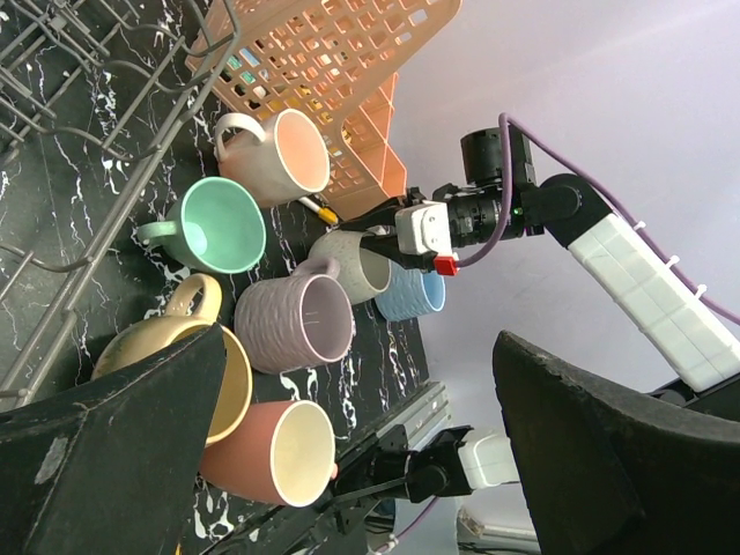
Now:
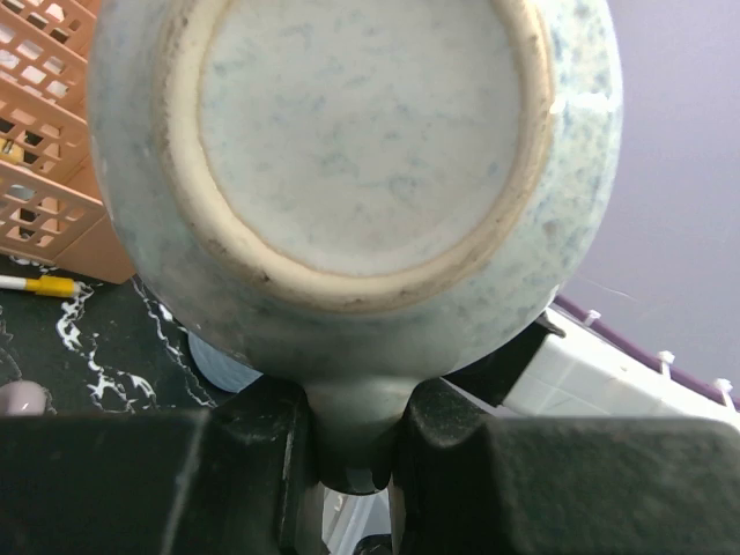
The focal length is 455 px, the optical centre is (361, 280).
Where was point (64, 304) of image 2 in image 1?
[326, 227]
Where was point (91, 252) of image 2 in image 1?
[350, 203]
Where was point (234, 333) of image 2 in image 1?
moved
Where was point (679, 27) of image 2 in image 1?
out of view
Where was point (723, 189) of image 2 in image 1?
out of view
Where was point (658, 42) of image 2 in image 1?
out of view
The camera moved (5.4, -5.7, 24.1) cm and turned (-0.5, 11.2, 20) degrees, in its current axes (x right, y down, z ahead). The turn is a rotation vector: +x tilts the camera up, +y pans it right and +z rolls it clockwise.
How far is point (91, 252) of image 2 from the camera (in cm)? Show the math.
Same point in image 1: (350, 203)
Lens distortion: small
Corrected for the turn = (350, 203) rotated by (0.5, -11.2, -20) degrees = (234, 221)
Shift in x = 234 - 91 = 143 px
Pixels from centre = 234 - 361 = -127 px
Depth = (focal length * move right - pixels from centre * move ahead) / shift = (455 * 5.4 - (-127) * 24.1) / 143 = (2457 - (-3060.7)) / 143 = 5517.7 / 143 = 38.6 cm
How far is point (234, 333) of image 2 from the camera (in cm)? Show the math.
Same point in image 1: it moved, so can't triangulate
Depth ~ 8.6 cm
